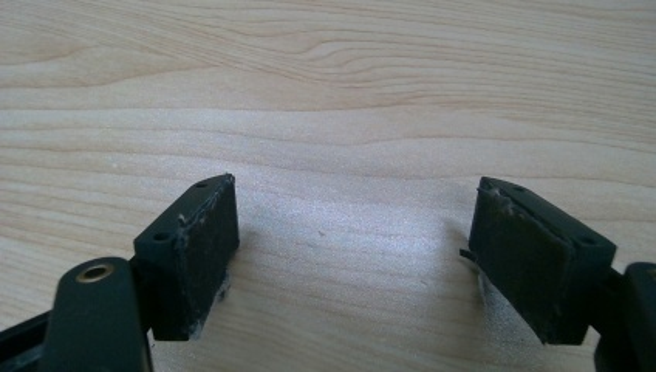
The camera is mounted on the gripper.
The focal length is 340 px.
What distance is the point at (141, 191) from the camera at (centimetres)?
About 11.2 cm.
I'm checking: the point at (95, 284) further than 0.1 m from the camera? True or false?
False.
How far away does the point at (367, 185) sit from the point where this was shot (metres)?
About 0.113 m.
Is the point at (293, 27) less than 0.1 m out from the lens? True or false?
False.
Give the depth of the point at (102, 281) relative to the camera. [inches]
About 2.3 in.
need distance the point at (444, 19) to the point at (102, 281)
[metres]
About 0.163 m.
